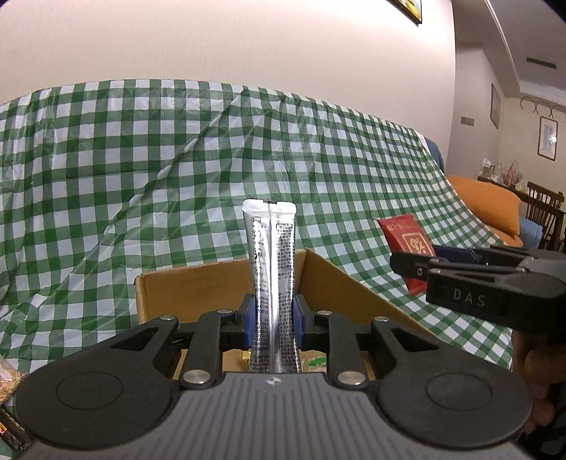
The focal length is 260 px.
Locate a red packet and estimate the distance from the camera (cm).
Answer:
(403, 234), 21.1 cm

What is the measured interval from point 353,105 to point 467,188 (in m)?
0.728

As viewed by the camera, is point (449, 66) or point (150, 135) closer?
point (150, 135)

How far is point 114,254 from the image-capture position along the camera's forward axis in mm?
427

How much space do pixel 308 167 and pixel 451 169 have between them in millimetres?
2740

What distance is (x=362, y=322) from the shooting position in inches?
13.69

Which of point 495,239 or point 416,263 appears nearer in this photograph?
point 416,263

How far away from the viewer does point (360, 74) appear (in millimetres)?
953

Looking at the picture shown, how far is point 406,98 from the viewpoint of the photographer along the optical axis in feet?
3.859

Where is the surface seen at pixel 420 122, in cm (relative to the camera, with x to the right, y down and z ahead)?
(87.3, -68.9, 130.9)

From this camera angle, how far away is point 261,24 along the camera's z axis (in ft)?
2.175

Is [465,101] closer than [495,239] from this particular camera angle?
No

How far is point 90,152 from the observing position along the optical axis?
1.376 ft

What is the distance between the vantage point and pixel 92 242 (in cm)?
44.3

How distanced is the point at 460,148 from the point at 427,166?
2078 millimetres

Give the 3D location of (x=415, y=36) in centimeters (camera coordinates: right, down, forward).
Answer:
(84.5, -120.6, 106.6)

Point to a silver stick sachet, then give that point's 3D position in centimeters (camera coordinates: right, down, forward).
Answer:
(271,269), at (-0.3, 2.0, 15.9)

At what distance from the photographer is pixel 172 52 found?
568mm

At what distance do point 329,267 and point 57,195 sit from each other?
1.762 ft

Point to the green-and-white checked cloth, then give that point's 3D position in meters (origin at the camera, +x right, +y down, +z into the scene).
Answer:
[142, 170], at (-0.283, -0.140, 0.492)
